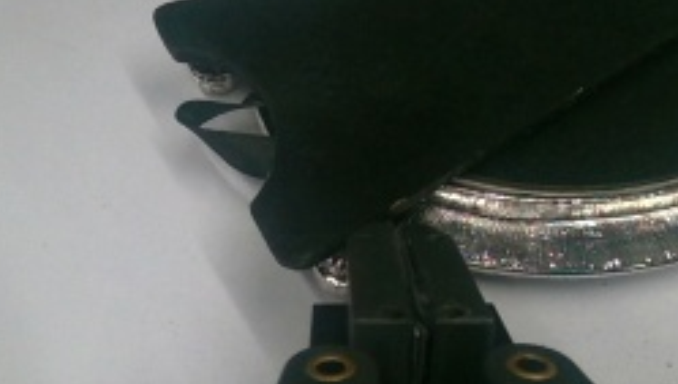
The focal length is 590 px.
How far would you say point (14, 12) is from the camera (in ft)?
0.488

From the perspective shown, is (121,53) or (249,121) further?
(121,53)

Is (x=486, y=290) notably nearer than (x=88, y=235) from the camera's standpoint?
Yes

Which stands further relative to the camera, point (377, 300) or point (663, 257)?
point (663, 257)

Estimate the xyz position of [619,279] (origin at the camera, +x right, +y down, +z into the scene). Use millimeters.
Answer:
(56, 17, 116)

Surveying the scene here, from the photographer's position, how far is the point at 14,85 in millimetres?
137

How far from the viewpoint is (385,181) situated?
0.097 meters

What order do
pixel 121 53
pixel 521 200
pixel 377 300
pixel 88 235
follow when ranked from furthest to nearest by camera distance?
pixel 121 53 > pixel 88 235 > pixel 521 200 > pixel 377 300

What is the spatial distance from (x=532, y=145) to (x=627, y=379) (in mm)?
47

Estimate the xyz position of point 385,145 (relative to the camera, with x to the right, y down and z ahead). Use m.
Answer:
(0.008, -0.008, 0.100)

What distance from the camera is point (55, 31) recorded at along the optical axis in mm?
146

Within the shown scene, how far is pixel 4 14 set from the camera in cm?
14.8

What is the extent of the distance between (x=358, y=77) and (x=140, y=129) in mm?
53

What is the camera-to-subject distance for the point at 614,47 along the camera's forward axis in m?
0.117

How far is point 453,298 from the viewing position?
0.250 ft

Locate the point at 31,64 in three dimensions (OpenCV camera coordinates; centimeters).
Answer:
(-7.2, -3.0, 14.0)

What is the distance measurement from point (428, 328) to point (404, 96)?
48 mm

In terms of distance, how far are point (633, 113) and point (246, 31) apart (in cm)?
7.3

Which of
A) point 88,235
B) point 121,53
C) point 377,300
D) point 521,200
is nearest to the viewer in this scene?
point 377,300

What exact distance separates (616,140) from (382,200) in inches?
1.70

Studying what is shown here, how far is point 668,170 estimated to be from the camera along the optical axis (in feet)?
0.387

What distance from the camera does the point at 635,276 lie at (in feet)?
0.383
